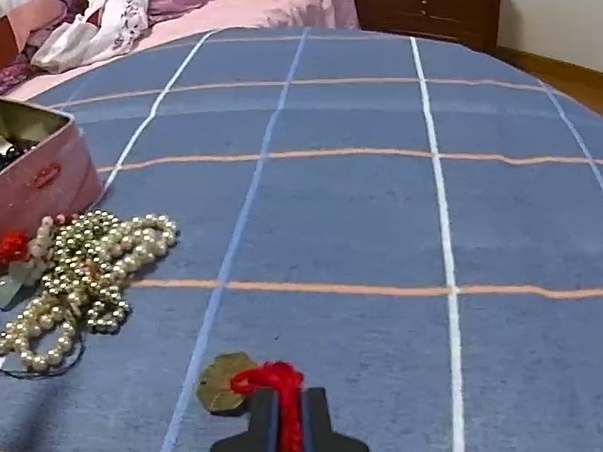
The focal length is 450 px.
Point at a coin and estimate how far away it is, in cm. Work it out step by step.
Pixel: (213, 390)
Edge pixels: (213, 411), (234, 352)
Size in pixels = √((234 − 213)² + (411 − 352)²) = 63 px
True size ≈ 2.2 cm
Depth = focal length × true size / size in pixels = 450 × 2.2 / 63 = 15.7 cm
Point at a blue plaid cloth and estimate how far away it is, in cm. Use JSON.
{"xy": [504, 293], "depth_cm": 16.1}
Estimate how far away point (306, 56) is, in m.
0.316
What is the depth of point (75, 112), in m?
0.309
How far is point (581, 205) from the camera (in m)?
0.182
